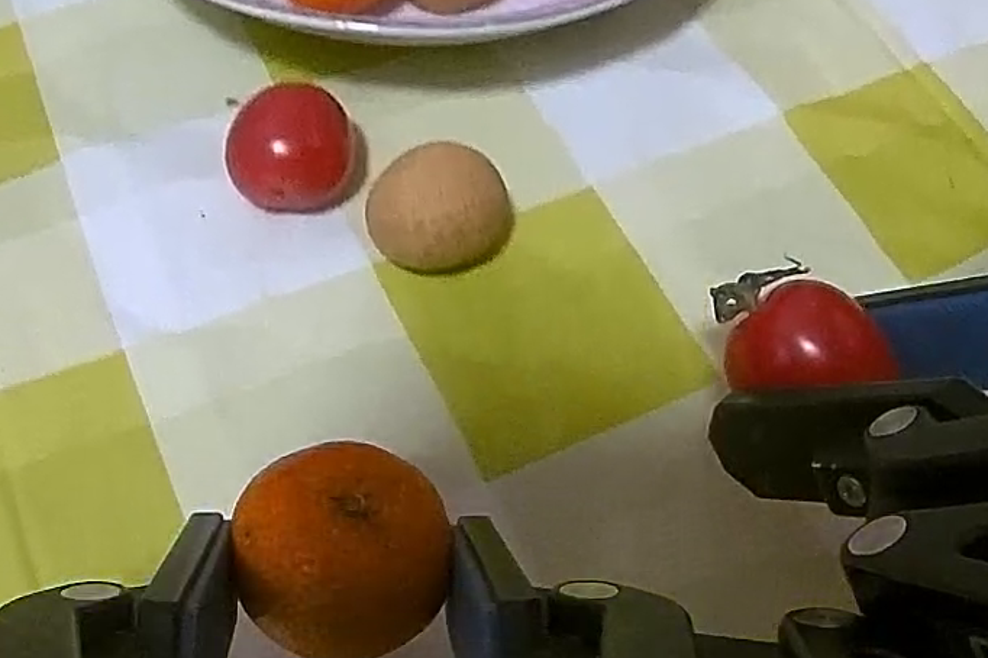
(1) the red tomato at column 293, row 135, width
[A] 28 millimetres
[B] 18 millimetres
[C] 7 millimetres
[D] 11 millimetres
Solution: [A]
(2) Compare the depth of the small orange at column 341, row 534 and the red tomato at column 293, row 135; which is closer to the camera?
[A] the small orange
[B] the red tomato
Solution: [A]
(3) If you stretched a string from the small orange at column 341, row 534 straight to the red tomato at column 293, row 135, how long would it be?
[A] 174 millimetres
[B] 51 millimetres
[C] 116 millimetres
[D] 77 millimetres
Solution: [C]
